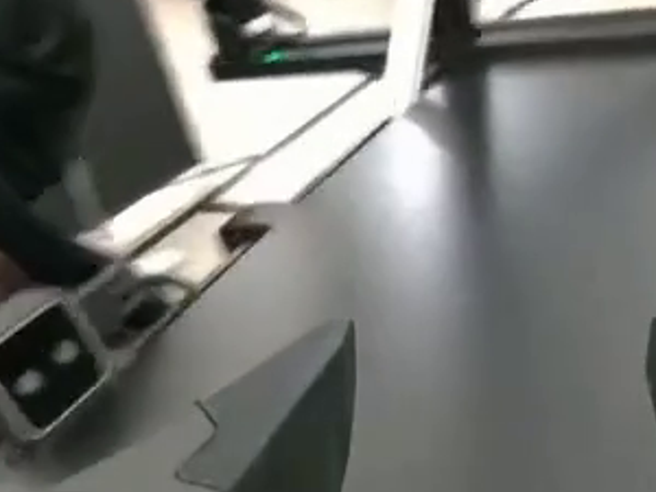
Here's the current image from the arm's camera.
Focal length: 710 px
point (228, 390) distance to camera ... 8.1 centimetres
measured depth of point (361, 31) ... 67.6 centimetres
point (136, 434) depth ... 29.1 centimetres
estimated depth of point (593, 309) ... 26.9 centimetres
point (307, 280) depth from viewpoint ... 35.1 centimetres
depth to point (167, 451) ... 6.8 centimetres
